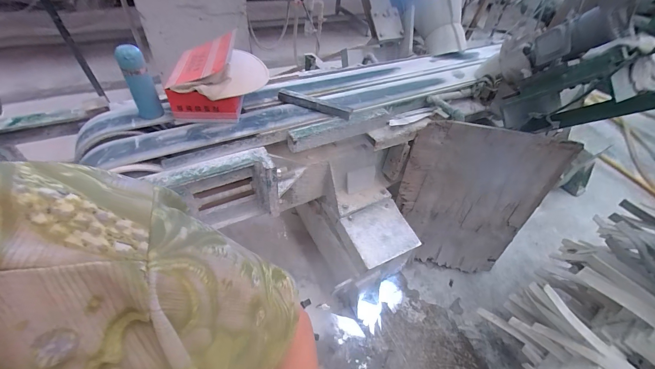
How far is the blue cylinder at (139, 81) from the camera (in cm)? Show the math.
Opposite edges: (124, 44), (155, 118)
Real span ≈ 23.1 cm
Apparent span = √((155 - 124)² + (118 - 44)²) = 80 px
Focal length ≈ 280 px
Depth = focal length × real span / apparent span = 280 × 23.1 / 80 = 80.8 cm
